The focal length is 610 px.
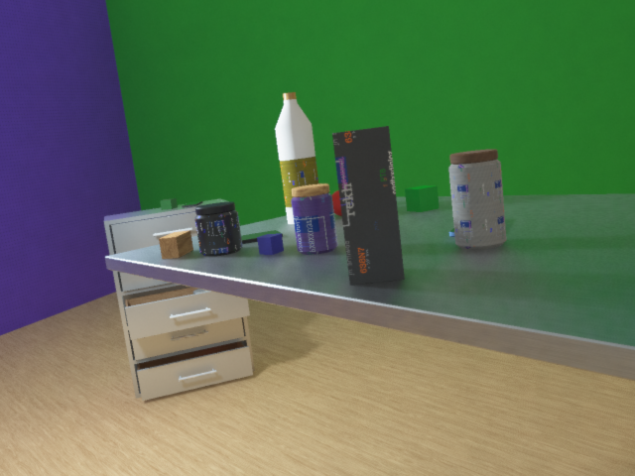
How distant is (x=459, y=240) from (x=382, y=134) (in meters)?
0.26

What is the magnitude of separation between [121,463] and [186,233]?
119.5 centimetres

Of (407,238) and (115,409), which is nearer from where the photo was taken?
(407,238)

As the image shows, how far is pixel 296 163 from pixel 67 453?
147.0 centimetres

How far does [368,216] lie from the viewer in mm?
798

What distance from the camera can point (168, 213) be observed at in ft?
8.40

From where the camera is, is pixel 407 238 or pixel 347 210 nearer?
pixel 347 210

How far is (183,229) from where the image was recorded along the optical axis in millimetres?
2544

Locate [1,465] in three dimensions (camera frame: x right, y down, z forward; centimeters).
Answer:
(-112.5, 81.1, 214.2)

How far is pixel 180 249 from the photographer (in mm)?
1207

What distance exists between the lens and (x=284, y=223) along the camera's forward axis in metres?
1.51

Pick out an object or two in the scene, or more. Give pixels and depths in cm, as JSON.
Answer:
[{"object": "bottle", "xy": [295, 150], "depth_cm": 144.0}, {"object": "jar", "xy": [218, 229], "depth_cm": 115.3}, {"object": "block", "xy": [176, 244], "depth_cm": 119.6}, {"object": "cube", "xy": [270, 244], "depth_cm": 110.7}]

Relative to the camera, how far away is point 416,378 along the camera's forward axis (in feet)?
8.12

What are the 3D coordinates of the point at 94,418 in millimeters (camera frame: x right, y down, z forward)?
(-901, 733, 2446)

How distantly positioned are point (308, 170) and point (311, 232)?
1.415ft

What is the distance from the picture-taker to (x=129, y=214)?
2642mm

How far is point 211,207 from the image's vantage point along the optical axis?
3.772 ft
